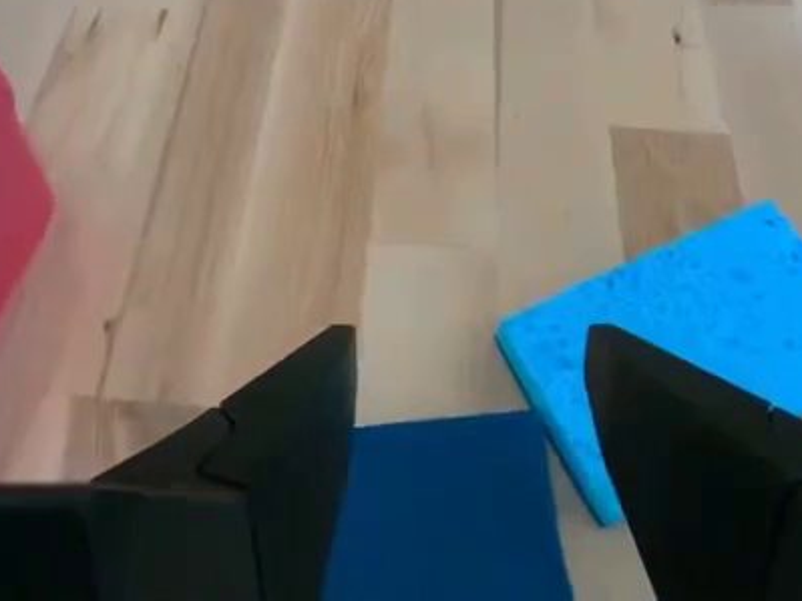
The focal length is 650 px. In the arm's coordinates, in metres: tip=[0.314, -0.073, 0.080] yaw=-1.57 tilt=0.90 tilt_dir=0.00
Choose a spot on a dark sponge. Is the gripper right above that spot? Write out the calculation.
Dark sponge: at (443, 505)
Going straight down, the gripper lands at: (455, 463)
Gap right in the picture: about -0.003 m
Gap up in the picture: about -0.010 m
Picture right, in the arm's axes = (cos(yaw), sin(yaw)) = (cos(-1.57), sin(-1.57)) = (0.001, -1.000)
Picture up, in the arm's axes = (-sin(yaw), cos(yaw)) = (1.000, 0.001)
Move = gap right * picture right + gap up * picture up = -0.003 * (0.001, -1.000) + (-0.010) * (1.000, 0.001) = (-0.010, 0.003) m
Target = tip + move = (0.314, -0.073) + (-0.010, 0.003) = (0.304, -0.070) m
Distance to move = sqrt((-0.010)^2 + 0.003^2) = 0.010 m
Lined up (within 0.02 m)? 0.010 < 0.02, so yes
